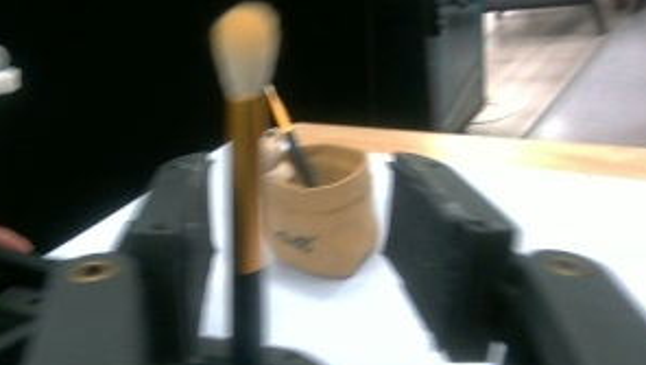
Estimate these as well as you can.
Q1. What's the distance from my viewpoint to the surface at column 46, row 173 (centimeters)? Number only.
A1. 102

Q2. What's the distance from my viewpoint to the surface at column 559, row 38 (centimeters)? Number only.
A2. 313

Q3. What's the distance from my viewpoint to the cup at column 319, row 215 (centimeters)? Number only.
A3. 31

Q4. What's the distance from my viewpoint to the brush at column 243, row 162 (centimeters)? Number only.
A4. 8

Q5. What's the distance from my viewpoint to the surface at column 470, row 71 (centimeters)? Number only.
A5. 201

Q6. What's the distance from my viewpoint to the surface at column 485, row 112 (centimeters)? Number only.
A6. 233

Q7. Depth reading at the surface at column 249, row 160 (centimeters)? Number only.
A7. 8

